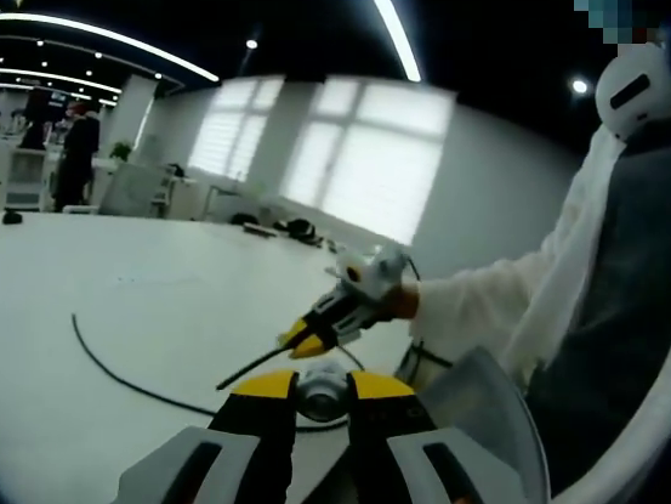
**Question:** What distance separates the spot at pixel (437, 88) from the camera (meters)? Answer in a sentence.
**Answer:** The spot at pixel (437, 88) is at a depth of 2.207 m.

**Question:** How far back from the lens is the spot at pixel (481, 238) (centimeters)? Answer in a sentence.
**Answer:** Along the camera's viewing axis, the spot at pixel (481, 238) is 213.7 cm out.

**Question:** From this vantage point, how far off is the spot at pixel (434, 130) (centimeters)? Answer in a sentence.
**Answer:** The distance between the lens and the spot at pixel (434, 130) is 226.4 cm.

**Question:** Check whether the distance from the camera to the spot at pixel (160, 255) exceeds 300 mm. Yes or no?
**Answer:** yes

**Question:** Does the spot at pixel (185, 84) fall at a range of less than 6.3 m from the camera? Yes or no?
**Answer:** yes

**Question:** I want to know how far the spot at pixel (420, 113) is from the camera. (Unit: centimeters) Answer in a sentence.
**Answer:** Relative to the camera, the spot at pixel (420, 113) sits at a depth of 231.0 cm.

